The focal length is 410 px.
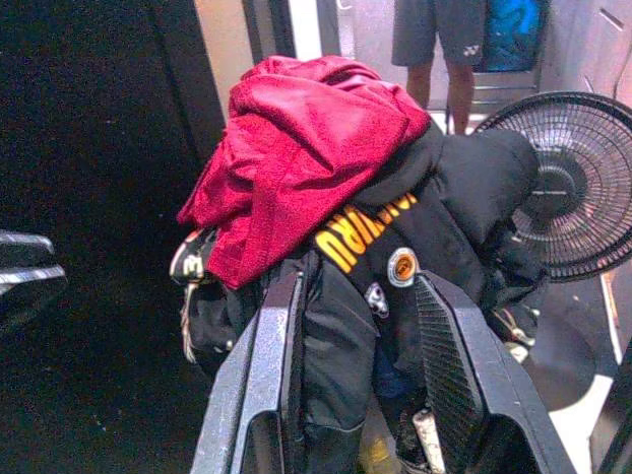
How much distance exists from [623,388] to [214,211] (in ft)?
2.226

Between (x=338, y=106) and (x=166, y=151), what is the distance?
14.83 inches

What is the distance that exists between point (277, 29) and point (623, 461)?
1366 mm

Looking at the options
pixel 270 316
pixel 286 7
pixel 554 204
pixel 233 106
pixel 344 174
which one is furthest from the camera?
pixel 286 7

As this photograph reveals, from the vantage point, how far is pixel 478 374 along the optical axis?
7.4 cm

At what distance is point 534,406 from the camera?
0.069 m

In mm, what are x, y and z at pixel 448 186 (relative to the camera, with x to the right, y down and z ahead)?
(119, -46, 371)

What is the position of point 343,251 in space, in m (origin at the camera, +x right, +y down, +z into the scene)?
(0.022, 0.011, 0.331)

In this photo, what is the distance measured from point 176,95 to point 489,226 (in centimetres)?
51.3

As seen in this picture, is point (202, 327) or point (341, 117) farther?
point (202, 327)

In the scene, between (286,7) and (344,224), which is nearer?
(344,224)

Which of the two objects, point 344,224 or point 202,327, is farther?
point 202,327

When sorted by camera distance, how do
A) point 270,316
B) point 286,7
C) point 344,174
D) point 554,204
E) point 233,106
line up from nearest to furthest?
1. point 270,316
2. point 344,174
3. point 233,106
4. point 554,204
5. point 286,7

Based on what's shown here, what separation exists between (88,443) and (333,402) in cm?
42.8

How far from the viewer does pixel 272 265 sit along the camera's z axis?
0.348 metres

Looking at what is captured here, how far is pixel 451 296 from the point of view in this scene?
94mm

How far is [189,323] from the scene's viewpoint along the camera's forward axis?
0.464 metres

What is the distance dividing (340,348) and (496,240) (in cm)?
16.8

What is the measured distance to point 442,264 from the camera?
0.348 metres

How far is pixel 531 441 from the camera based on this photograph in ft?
0.208

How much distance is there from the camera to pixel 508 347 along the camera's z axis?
353 mm

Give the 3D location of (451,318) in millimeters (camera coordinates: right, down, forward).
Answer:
(28, 17, 87)

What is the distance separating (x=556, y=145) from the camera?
69.9 cm
